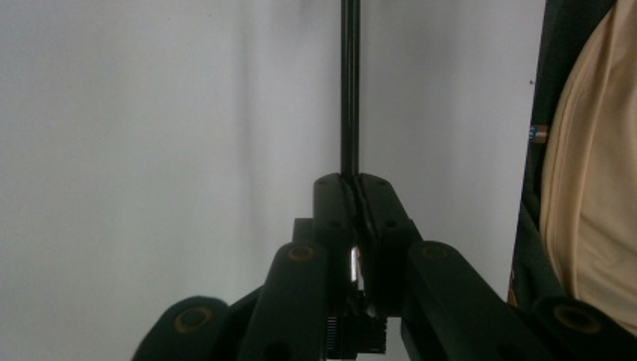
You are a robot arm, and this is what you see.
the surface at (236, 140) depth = 157 millimeters.
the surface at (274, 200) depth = 159 millimeters.
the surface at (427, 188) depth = 168 millimeters.
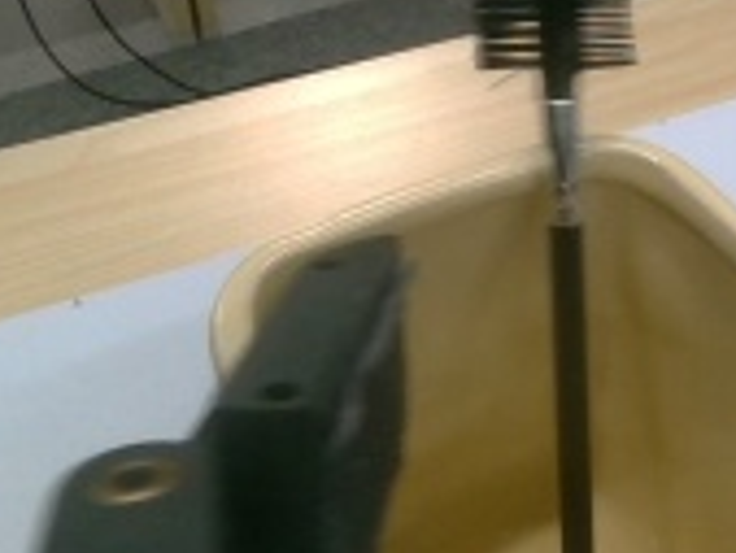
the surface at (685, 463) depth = 178 millimeters.
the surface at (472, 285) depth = 159 millimeters.
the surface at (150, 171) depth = 344 millimeters.
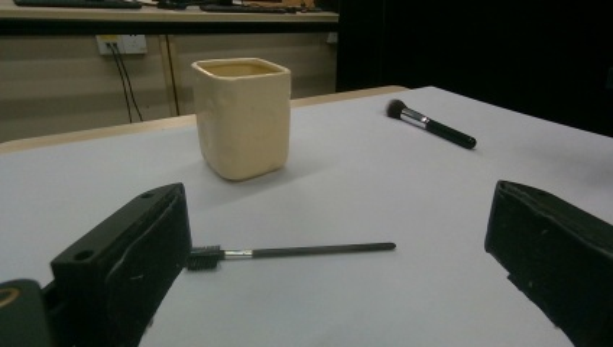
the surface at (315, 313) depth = 200 millimeters.
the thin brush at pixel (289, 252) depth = 243 millimeters.
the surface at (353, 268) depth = 235 millimeters.
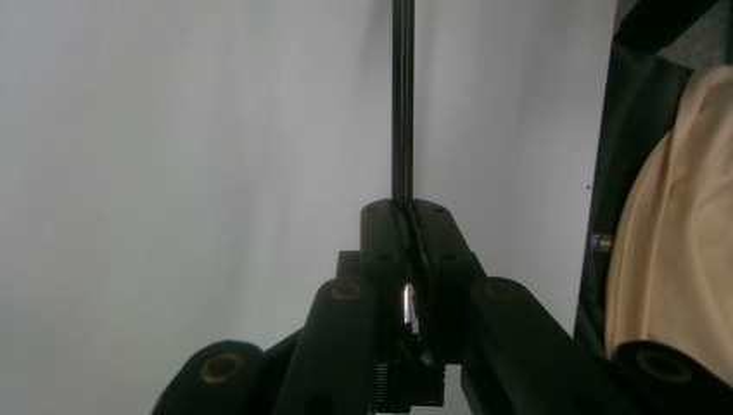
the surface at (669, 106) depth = 275 millimeters.
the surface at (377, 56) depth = 204 millimeters.
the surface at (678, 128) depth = 260 millimeters.
